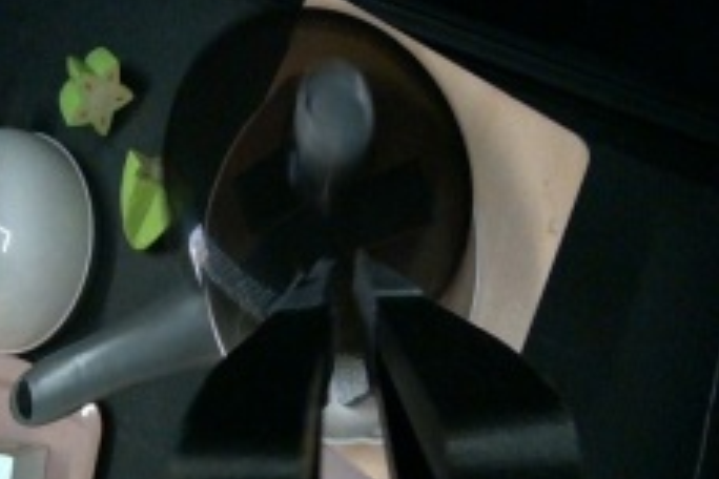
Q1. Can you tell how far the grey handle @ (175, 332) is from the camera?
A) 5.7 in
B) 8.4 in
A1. B)

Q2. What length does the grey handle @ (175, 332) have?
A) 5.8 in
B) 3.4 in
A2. B)

